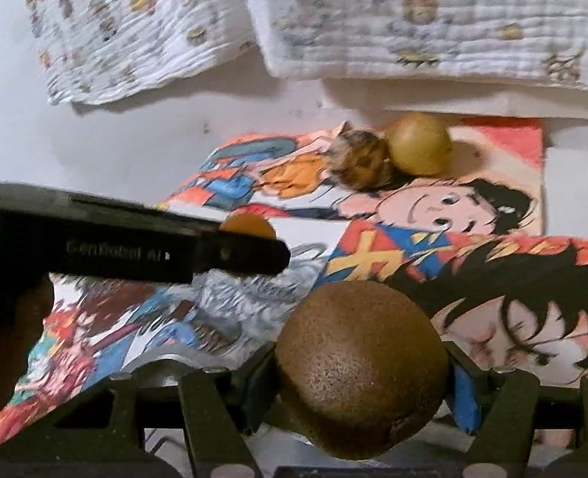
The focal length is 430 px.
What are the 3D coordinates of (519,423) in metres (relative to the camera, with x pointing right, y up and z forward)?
(0.039, -0.033, 0.063)

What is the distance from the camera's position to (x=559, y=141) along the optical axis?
0.33 meters

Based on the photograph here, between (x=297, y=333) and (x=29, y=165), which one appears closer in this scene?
(x=297, y=333)

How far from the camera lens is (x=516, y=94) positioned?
1.055 feet

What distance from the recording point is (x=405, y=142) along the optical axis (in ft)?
1.11

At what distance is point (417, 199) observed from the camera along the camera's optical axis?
333 millimetres

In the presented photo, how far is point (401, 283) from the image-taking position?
10.21 inches

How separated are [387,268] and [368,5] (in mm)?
223

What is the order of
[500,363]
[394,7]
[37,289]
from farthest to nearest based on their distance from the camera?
[394,7], [500,363], [37,289]

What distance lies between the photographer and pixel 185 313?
0.29 m

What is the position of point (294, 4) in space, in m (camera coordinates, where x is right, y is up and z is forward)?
(-0.006, 0.198, 0.327)

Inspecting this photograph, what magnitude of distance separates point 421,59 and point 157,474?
14.10 inches

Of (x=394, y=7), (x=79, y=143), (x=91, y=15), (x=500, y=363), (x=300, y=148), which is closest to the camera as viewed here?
(x=500, y=363)

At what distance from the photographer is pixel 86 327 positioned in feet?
0.98

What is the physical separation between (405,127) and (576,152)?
0.524 ft

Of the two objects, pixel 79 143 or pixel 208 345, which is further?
pixel 79 143

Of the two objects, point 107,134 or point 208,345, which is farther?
point 107,134

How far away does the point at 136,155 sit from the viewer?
0.68 m

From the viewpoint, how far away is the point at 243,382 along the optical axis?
104 millimetres

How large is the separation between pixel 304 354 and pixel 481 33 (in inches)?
12.16

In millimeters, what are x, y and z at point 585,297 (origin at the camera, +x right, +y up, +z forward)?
(160, -33, 197)

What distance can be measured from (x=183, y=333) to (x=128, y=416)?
0.20 metres

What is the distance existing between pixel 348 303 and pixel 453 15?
0.962 feet
